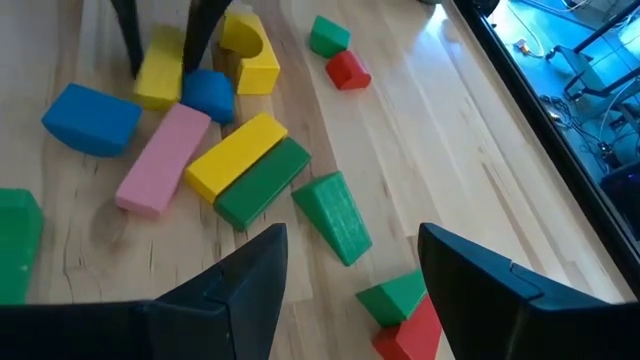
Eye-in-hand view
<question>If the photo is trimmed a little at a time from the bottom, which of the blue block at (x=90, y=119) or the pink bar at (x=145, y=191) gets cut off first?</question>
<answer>The pink bar</answer>
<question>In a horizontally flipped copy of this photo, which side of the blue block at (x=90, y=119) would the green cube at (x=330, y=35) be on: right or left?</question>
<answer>Left</answer>
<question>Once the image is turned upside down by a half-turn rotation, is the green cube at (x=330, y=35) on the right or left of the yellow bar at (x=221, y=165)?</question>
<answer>Left</answer>
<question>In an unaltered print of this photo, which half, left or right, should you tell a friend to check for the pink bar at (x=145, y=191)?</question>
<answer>Left</answer>
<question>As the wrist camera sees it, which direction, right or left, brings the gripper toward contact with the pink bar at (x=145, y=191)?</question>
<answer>Left</answer>
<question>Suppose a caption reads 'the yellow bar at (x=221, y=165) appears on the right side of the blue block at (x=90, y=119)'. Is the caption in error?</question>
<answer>No</answer>
